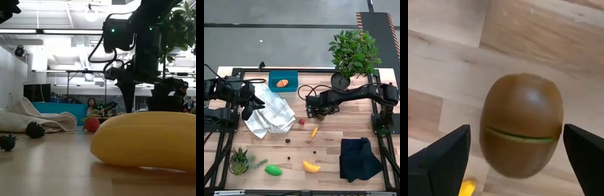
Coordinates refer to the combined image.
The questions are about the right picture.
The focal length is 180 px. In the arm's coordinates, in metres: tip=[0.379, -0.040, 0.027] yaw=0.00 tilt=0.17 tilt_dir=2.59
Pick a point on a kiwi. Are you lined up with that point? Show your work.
Kiwi: at (522, 124)
Going straight down, the gripper lands at: (519, 131)
Gap right in the picture ≈ 0.002 m
Gap up in the picture ≈ 0.009 m
Picture right, in the arm's axes = (cos(yaw), sin(yaw)) = (cos(0.00), sin(0.00)) = (1.000, 0.000)
Picture up, in the arm's axes = (-sin(yaw), cos(yaw)) = (0.000, 1.000)
Move = gap right · picture right + gap up · picture up = 0.002 · (1.000, 0.000) + 0.009 · (0.000, 1.000) = (0.002, 0.009) m
New position = tip + move = (0.379, -0.040) + (0.002, 0.009) = (0.381, -0.031) m
Distance to move = √(0.002² + 0.009²) = 0.009 m
Lined up (within 0.02 m)? 0.009 < 0.02, so yes
